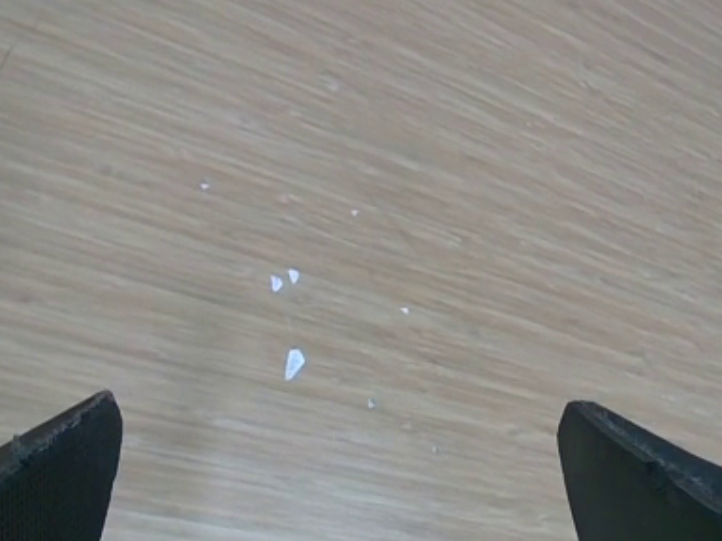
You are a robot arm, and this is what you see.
The distance between the lens and pixel (444, 96) is 44.5 cm.
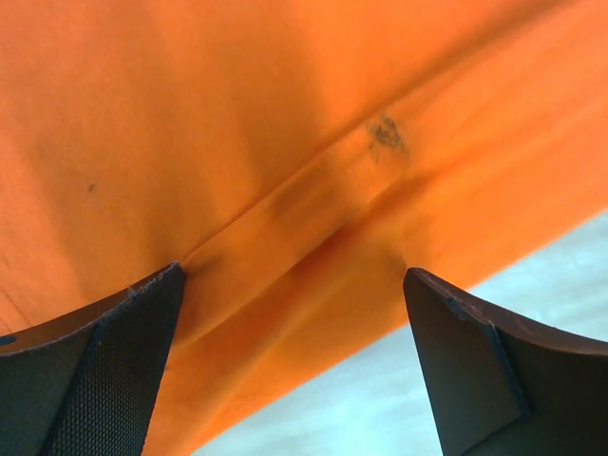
The distance between the lens and pixel (357, 77) is 13.7 cm.
